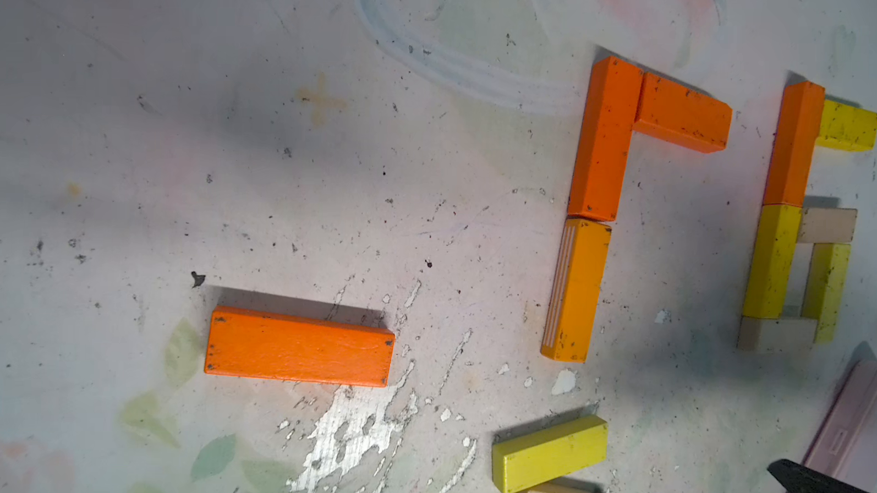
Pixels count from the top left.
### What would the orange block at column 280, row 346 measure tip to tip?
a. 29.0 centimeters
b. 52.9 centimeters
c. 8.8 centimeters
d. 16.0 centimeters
c.

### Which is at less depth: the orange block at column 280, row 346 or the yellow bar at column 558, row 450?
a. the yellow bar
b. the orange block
b.

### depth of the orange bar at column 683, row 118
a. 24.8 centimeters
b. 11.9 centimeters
a.

